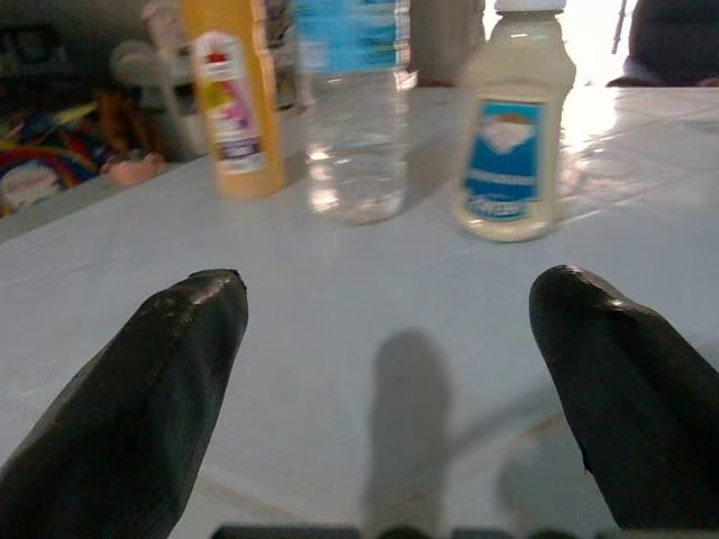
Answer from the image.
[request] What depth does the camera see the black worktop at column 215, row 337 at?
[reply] I can't see the black worktop here.
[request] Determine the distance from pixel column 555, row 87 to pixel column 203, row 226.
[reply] 225 mm
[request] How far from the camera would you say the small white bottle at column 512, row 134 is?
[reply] 238 mm
